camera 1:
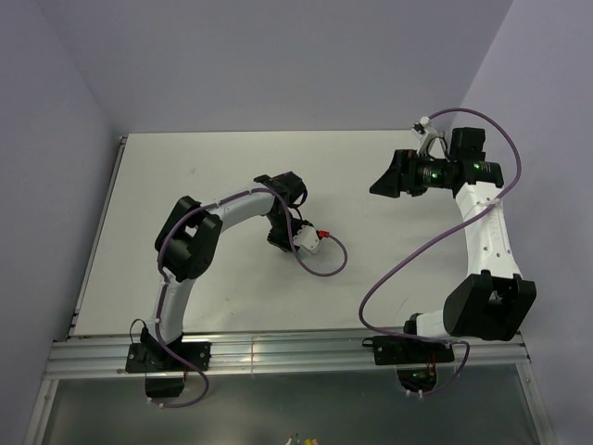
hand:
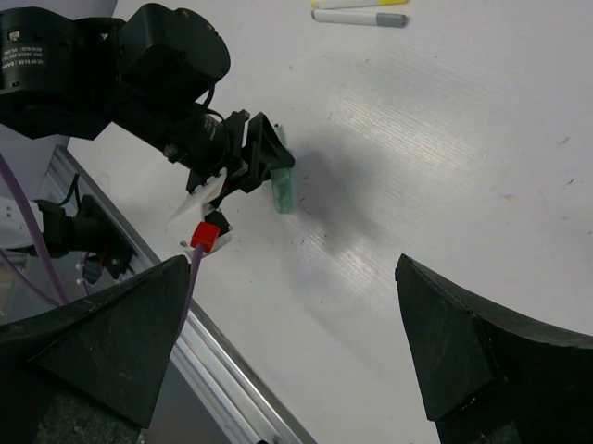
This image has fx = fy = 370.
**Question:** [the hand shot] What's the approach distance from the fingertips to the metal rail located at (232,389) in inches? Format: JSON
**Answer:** {"value_in": 2.2}

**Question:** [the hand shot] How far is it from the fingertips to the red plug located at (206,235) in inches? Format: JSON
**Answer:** {"value_in": 6.9}

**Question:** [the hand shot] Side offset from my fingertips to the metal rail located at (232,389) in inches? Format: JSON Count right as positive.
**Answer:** {"right_in": -3.6}

